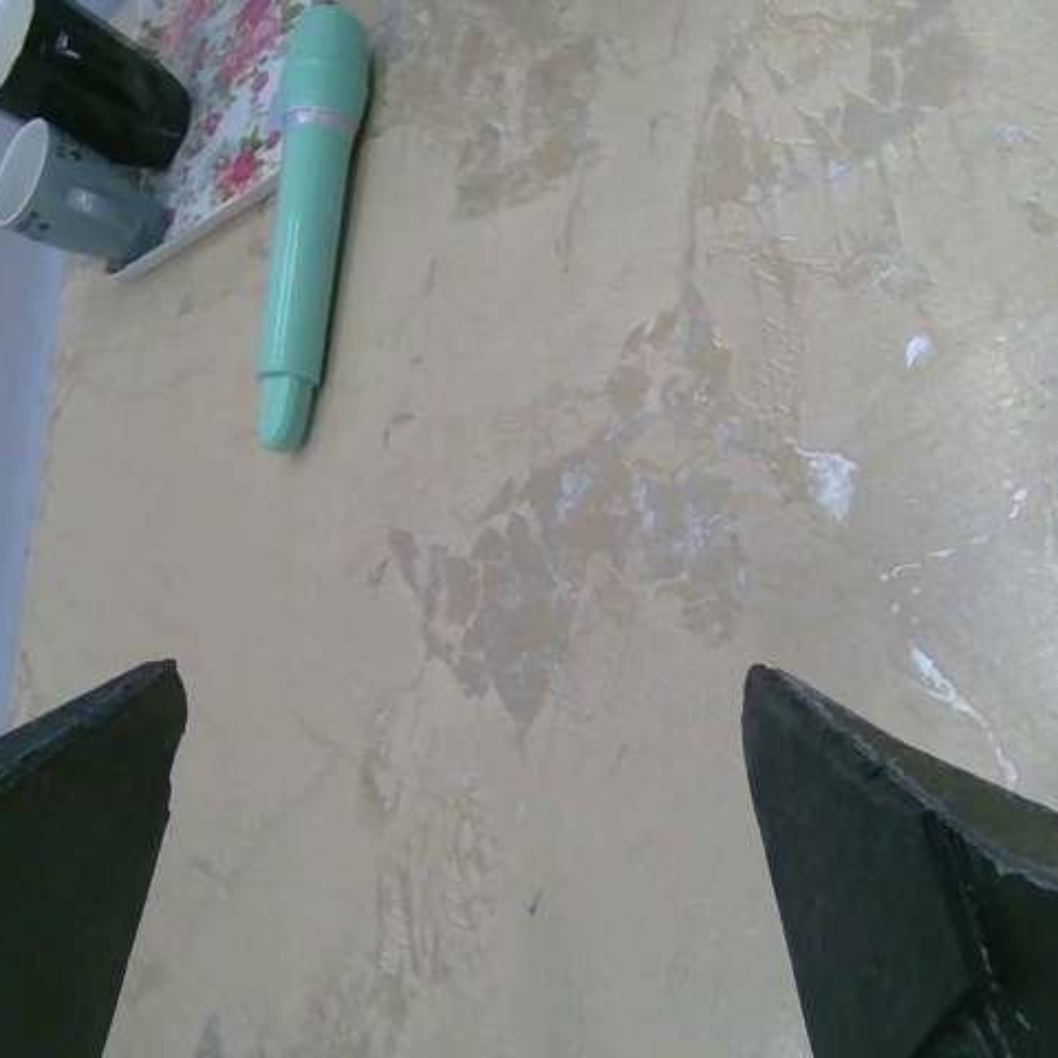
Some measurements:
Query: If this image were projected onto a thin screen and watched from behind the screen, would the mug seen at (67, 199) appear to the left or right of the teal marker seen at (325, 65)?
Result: Right
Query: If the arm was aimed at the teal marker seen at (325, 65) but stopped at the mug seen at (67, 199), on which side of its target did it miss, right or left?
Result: Left
